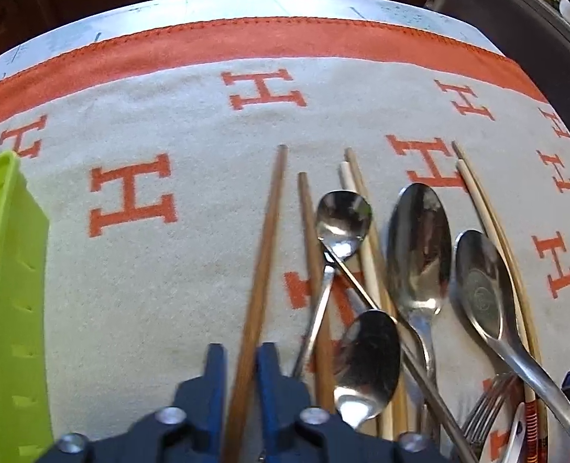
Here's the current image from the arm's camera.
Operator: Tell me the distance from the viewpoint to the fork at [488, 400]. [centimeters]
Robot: ~12.3 centimeters
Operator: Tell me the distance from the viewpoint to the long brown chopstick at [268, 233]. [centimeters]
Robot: ~15.0 centimeters
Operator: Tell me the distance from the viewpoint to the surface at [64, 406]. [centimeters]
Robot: ~10.1 centimeters
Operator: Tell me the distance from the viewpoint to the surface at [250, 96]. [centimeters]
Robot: ~19.3 centimeters
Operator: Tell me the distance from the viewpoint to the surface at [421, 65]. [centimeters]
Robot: ~24.6 centimeters
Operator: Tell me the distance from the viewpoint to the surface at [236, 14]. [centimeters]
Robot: ~25.9 centimeters
